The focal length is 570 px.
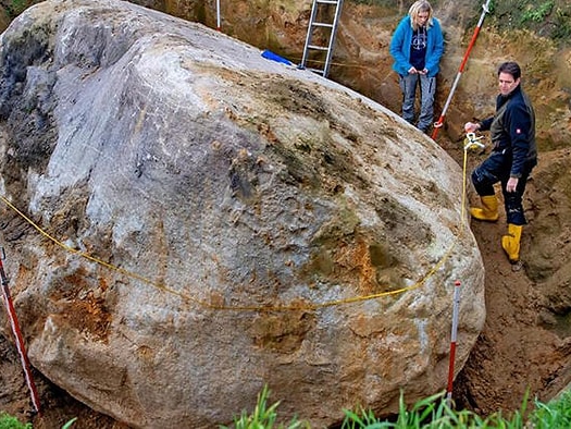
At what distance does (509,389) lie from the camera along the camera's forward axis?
4472 mm

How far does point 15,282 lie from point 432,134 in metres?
4.60

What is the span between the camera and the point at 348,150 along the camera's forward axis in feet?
14.0

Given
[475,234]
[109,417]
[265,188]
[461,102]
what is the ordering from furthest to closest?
[461,102]
[475,234]
[109,417]
[265,188]

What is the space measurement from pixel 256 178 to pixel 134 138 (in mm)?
1030

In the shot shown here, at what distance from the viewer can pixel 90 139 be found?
4.44m

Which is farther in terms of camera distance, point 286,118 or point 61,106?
point 61,106

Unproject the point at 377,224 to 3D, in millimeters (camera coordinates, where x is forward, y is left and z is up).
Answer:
(3940, -622, -70)

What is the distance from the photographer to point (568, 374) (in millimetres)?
4123

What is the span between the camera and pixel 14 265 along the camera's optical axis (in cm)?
465

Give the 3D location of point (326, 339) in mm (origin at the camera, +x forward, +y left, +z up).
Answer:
(3791, -268, -816)

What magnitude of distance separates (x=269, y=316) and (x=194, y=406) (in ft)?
2.76

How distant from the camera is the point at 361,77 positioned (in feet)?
23.5

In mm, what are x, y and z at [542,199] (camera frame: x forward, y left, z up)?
(5479, -2364, 136)

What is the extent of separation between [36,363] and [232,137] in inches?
94.8

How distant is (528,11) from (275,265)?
4146mm

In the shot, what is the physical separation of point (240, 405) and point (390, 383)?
1011 millimetres

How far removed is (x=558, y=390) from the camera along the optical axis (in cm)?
405

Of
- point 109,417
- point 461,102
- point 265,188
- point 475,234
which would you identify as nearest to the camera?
point 265,188

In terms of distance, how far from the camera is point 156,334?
12.7 ft

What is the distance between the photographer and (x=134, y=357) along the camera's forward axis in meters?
3.94

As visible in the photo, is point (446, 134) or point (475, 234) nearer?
point (475, 234)

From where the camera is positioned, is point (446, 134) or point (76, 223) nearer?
point (76, 223)
